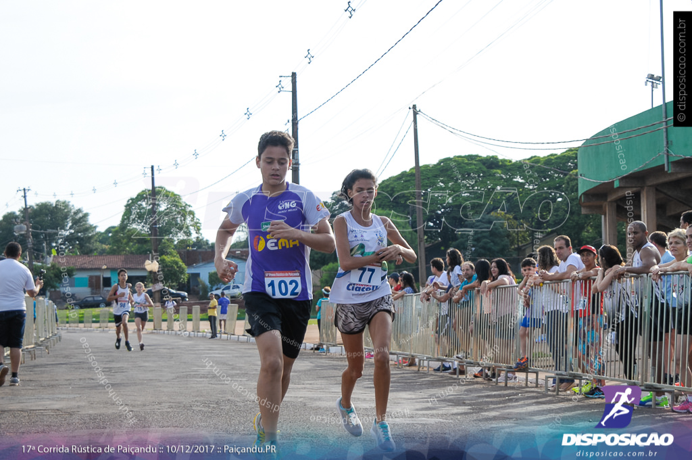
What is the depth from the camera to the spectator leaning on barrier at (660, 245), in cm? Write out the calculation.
Edges: (654, 231), (669, 262)
Physical size across the view ≈ 40.7 cm
Apparent size = sqrt((669 - 654)^2 + (262 - 231)^2) = 34 px
Focal length ≈ 760 px
Distance = focal length * physical size / apparent size = 760 * 40.7 / 34 = 909.8 cm
